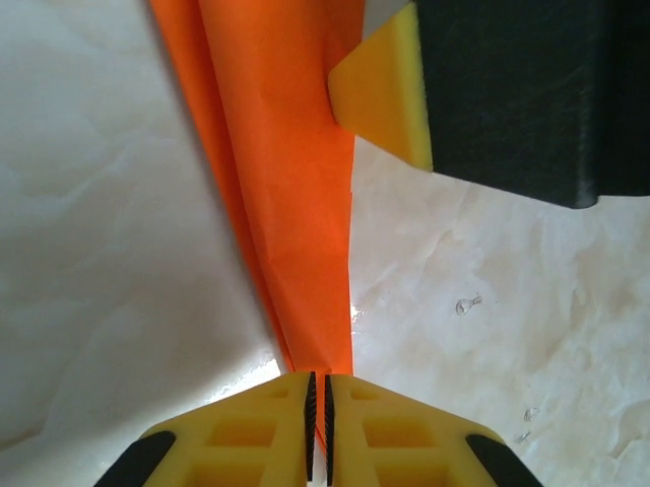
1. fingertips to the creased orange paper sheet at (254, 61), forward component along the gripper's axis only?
43 millimeters
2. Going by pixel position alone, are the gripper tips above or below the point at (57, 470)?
above
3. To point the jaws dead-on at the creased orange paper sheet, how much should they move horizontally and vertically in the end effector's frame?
17 millimeters left, 70 millimeters up
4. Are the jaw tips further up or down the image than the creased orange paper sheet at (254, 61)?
down
